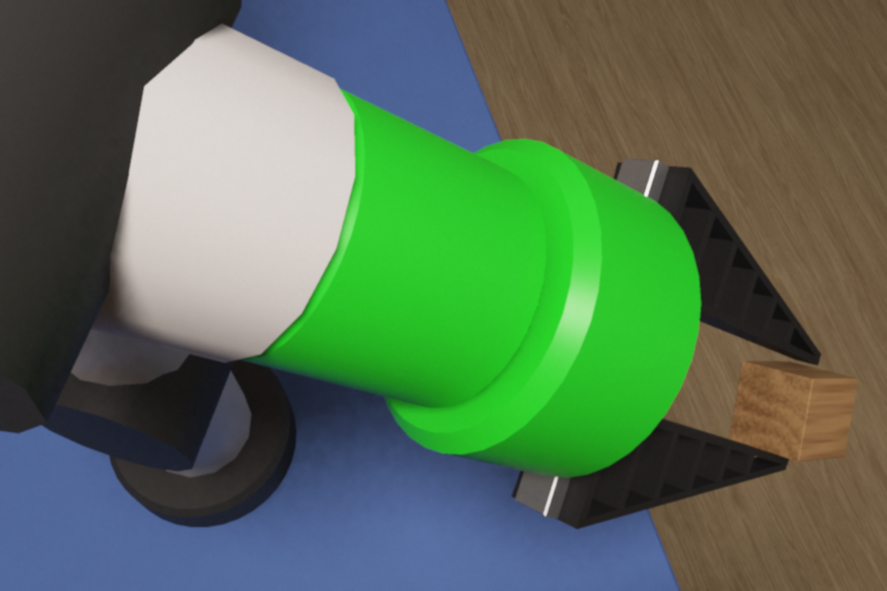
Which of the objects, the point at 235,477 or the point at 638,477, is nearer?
the point at 638,477

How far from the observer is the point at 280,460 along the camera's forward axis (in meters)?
0.588

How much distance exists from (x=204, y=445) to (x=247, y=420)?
0.153ft

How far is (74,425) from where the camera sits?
1.533 ft

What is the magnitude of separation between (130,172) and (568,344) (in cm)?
10.3

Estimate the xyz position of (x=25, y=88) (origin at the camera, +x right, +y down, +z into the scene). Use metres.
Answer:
(-0.060, -0.030, 0.139)

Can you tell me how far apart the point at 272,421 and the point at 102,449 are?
11.7cm

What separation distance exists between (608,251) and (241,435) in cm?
40.0

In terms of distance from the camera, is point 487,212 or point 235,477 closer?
point 487,212

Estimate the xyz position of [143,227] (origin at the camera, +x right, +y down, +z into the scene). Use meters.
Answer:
(-0.051, -0.012, 0.165)

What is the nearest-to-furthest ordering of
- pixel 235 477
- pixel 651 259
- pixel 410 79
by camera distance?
1. pixel 651 259
2. pixel 235 477
3. pixel 410 79

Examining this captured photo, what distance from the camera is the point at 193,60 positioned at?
0.170 metres

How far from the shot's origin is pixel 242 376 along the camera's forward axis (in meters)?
0.608

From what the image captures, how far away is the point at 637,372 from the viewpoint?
230 mm

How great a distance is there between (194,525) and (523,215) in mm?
439

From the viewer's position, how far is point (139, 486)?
0.578 m

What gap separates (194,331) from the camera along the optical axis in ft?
0.610

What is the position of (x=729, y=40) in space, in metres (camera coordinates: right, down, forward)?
(0.492, -0.440, 1.675)

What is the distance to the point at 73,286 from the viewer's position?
150 mm

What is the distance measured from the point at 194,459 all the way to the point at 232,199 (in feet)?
1.104

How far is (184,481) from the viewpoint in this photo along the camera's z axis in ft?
1.899

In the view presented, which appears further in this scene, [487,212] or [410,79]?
[410,79]

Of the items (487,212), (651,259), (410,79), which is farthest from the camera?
(410,79)
